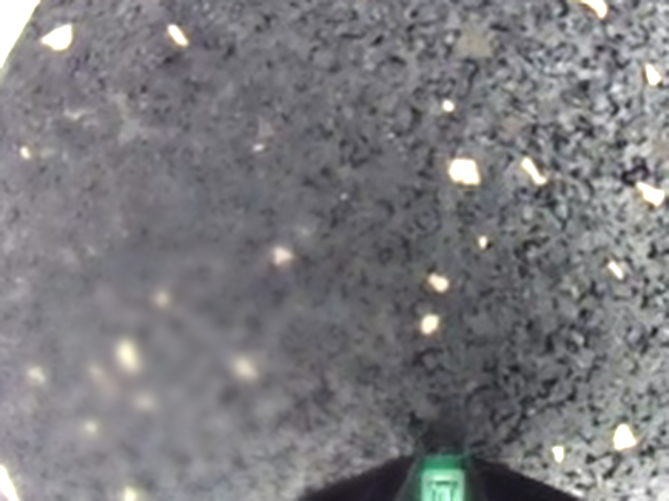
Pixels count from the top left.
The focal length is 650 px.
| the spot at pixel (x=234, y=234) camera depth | 12.1 centimeters. |
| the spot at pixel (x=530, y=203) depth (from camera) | 10.8 centimeters. |
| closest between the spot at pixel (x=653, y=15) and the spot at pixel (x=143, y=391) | The spot at pixel (x=653, y=15). |
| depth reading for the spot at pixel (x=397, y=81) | 11.2 centimeters. |
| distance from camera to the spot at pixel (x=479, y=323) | 11.1 centimeters. |
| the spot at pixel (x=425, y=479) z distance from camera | 10.5 centimeters. |
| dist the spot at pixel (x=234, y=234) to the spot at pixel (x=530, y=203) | 5.4 centimeters. |
